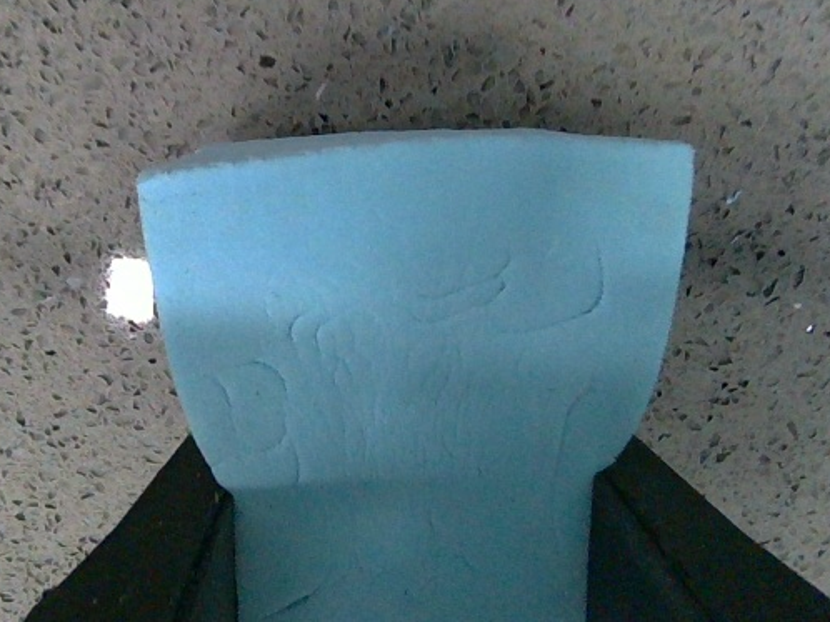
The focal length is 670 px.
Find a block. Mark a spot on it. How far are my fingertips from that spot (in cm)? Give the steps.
Where the fingertips would meet: at (377, 379), depth ≈ 10.0 cm
Block: at (417, 324), depth ≈ 7.1 cm
Forward = object depth − fingertip depth = 7.1 − 10.0 = -2.9 cm
Right of the fingertips ≈ 0.2 cm
Down from the fingertips ≈ -1.2 cm
Straight-line distance = √(forward² + right² + down²) = √((-2.9)² + 0.2² + (-1.2)²) = 3.1 cm
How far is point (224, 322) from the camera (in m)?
0.07
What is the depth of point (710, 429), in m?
0.14
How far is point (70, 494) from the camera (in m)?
0.15
